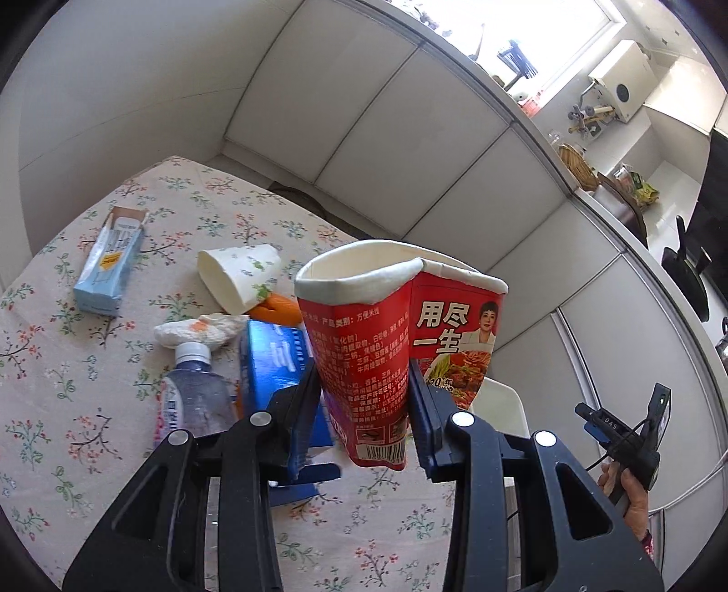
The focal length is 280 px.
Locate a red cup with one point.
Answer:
(391, 336)
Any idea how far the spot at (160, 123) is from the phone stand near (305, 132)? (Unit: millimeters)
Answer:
not found
